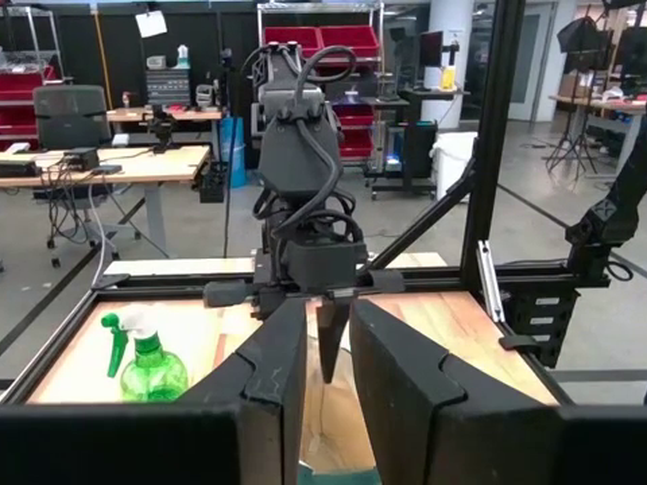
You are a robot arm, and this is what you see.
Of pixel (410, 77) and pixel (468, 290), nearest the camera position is pixel (468, 290).
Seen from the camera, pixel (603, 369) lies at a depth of 1.99 metres.
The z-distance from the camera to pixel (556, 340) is 0.93 metres.
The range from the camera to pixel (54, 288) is 2.49 metres.
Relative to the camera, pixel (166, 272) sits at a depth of 0.92 metres.
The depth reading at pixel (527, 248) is 3.15 metres.
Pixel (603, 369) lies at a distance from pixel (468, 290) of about 1.54 metres.
